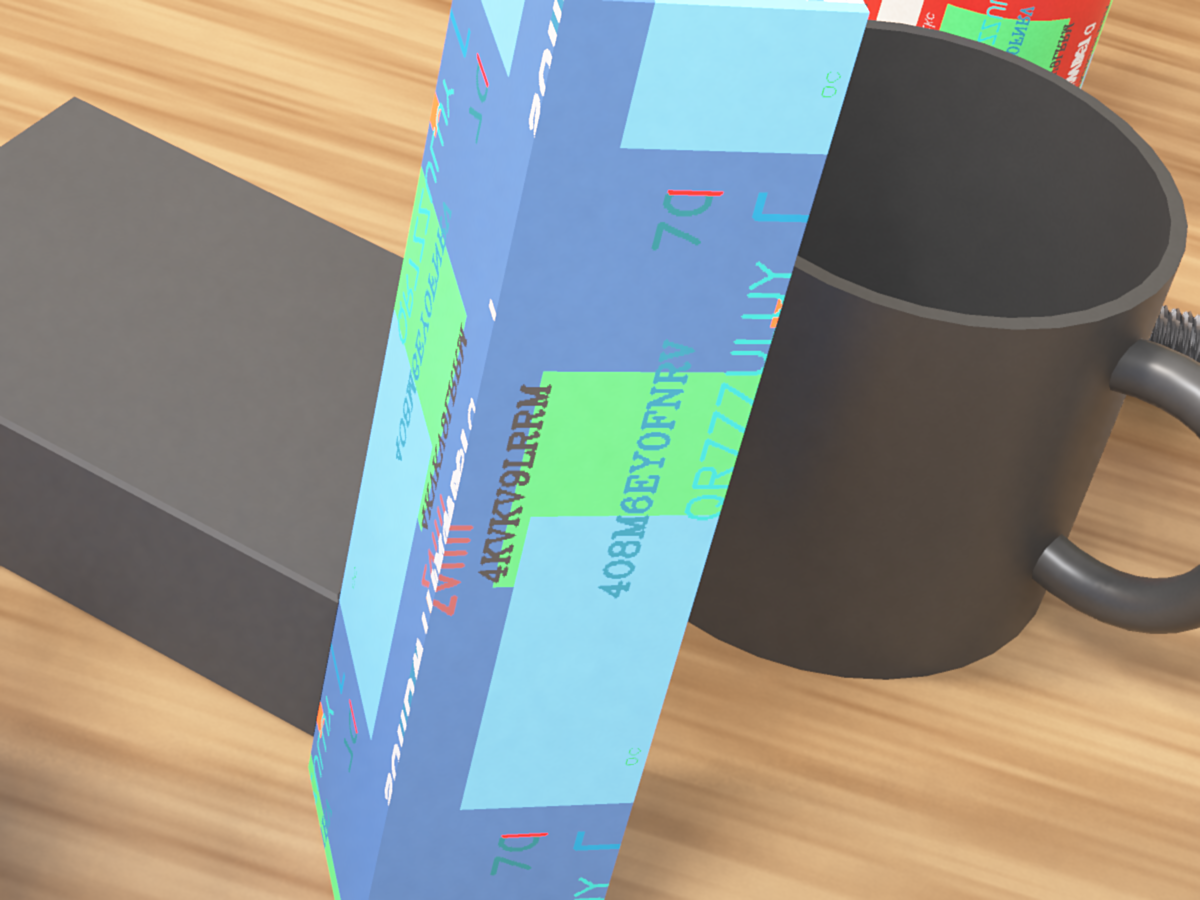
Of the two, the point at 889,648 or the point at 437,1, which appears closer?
the point at 889,648

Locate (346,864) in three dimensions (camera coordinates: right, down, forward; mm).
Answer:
(-39, 64, 435)

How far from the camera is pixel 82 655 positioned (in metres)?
0.473

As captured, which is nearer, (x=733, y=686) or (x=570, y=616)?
(x=570, y=616)

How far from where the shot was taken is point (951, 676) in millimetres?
512

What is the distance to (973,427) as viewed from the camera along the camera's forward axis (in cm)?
46.9

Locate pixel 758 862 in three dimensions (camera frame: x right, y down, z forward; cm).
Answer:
(2.6, 6.8, 46.8)

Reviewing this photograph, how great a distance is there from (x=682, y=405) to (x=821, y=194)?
0.186 m

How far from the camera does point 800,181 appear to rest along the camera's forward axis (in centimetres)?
34.6

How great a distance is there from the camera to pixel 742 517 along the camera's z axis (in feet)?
1.607

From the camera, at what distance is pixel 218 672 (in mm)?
472

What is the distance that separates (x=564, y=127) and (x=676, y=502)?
2.60 inches

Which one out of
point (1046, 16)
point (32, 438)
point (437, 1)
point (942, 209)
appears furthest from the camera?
point (437, 1)

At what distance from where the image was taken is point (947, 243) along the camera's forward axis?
0.548 m

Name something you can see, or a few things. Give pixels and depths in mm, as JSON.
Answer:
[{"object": "box", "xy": [184, 400], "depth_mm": 478}]

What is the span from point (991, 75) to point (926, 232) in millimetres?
38

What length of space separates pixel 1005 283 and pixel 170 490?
0.175m

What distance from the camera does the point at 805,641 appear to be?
0.501 m
